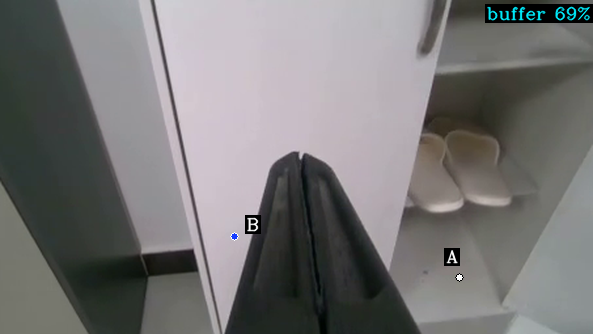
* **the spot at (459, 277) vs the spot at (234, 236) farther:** The spot at (459, 277).
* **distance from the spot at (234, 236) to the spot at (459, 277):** 18 inches.
